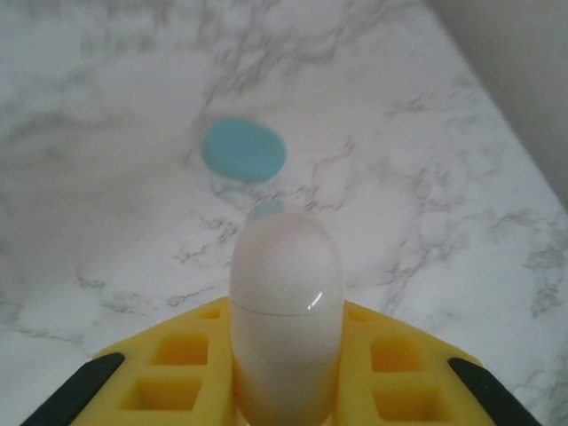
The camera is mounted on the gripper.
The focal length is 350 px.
Is the spot at pixel x=222, y=282 less than 40 centimetres from the camera?
[1] No
[2] Yes
=> 2
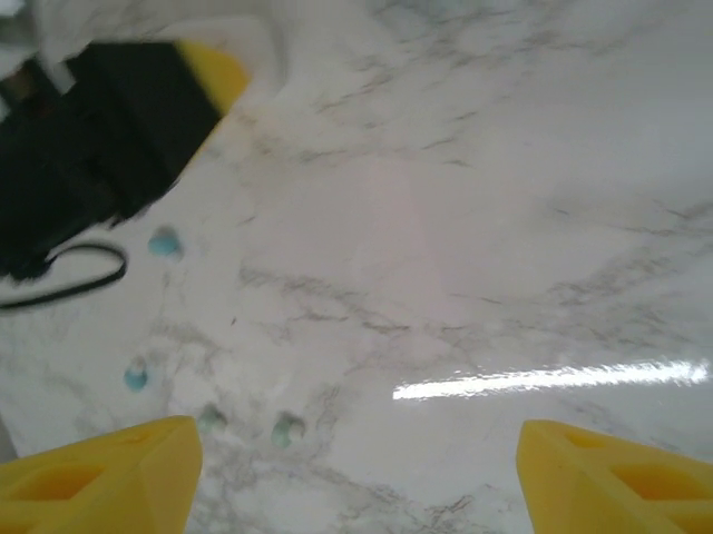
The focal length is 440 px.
Is the spot at pixel x=652, y=280 less than 39 centimetres from the camera?
[1] Yes
[2] No
=> 1
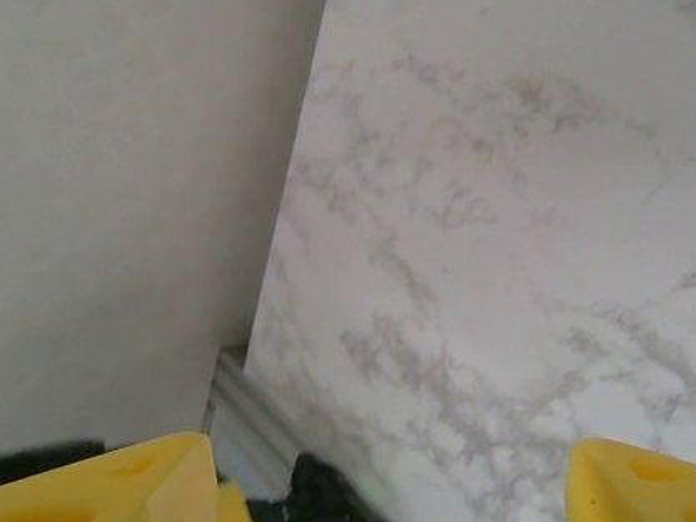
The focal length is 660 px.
Is the spot at pixel x=322, y=324 less than 100 centimetres from the camera?
[1] No
[2] Yes
=> 2
